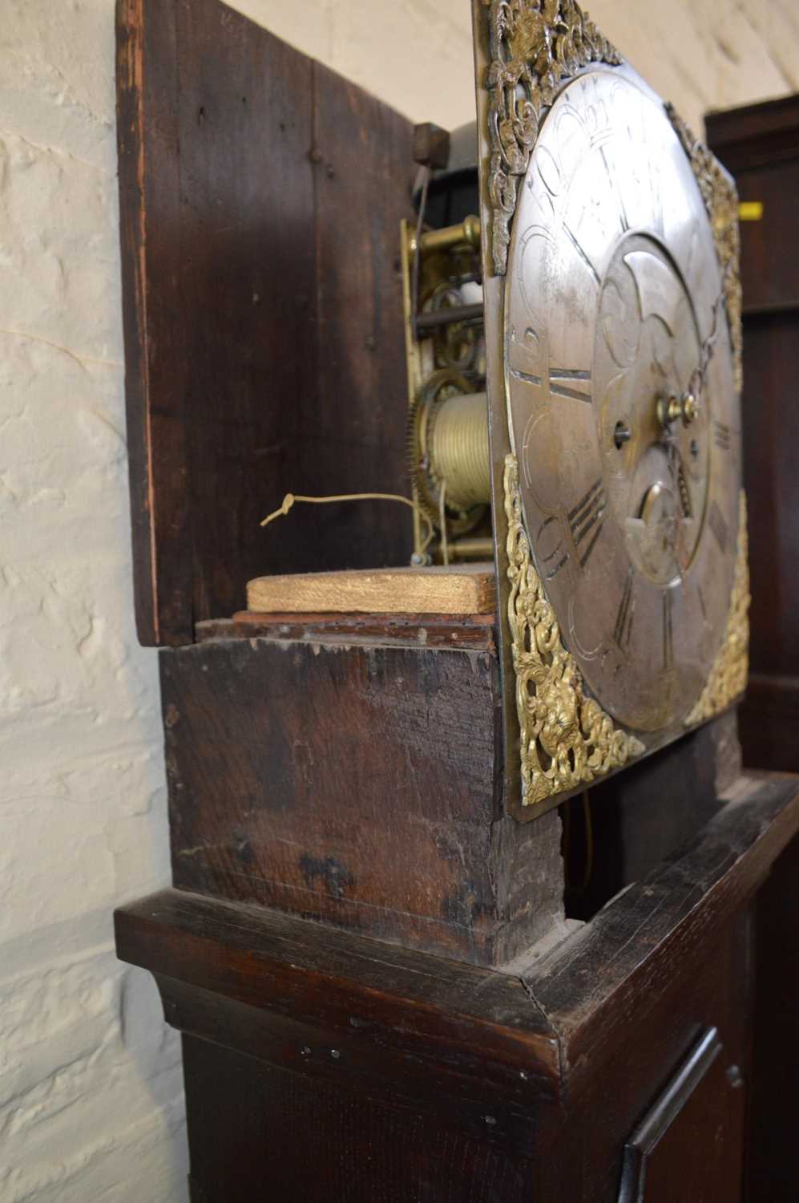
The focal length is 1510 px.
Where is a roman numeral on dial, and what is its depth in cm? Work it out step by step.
Position in the image: (587, 521)
Edge pixels: (580, 567), (599, 478)
Span in pixels = √((599 - 580)² + (567 - 478)²) = 91 px
True span ≈ 3.8 cm
Distance from the camera = focal length · true span / span in pixels = 1510 · 3.8 / 91 = 63.1 cm
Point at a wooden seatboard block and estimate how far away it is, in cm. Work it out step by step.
Position in the image: (380, 592)
Edge pixels: (248, 594), (495, 587)
Span in pixels = √((495 - 248)² + (594 - 587)²) = 247 px
True span ≈ 9.8 cm
Distance from the camera = focal length · true span / span in pixels = 1510 · 9.8 / 247 = 59.9 cm
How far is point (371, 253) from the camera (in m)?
0.773
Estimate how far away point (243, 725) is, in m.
0.629
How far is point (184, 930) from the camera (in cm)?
61.8
